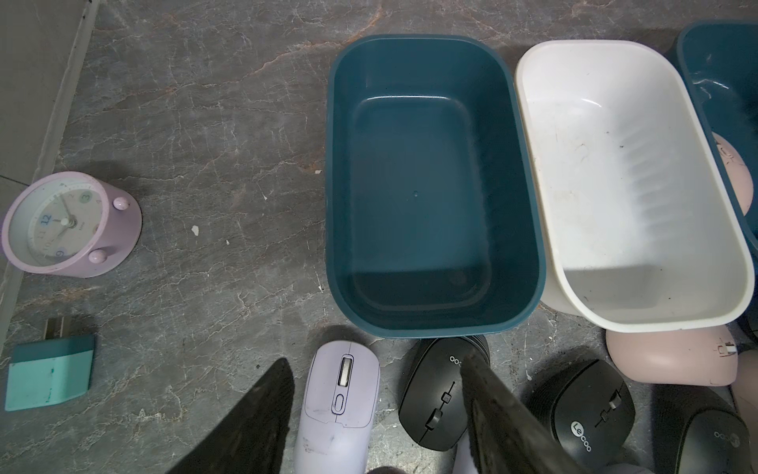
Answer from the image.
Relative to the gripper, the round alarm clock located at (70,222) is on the left.
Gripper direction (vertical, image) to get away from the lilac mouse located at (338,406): up.
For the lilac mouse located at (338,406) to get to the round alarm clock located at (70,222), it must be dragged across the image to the left.
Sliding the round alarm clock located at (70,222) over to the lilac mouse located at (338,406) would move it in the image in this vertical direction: down.
